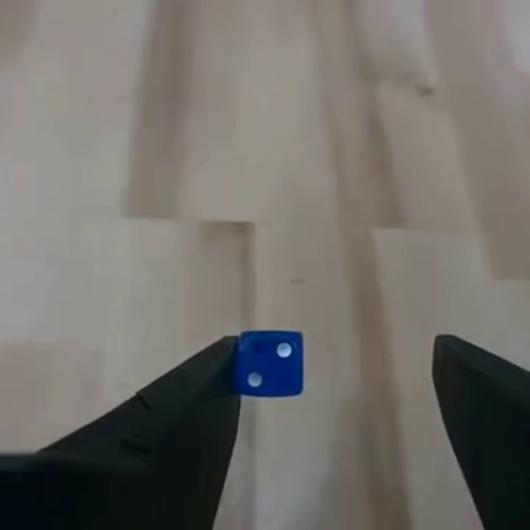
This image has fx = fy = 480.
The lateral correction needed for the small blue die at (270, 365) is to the left.
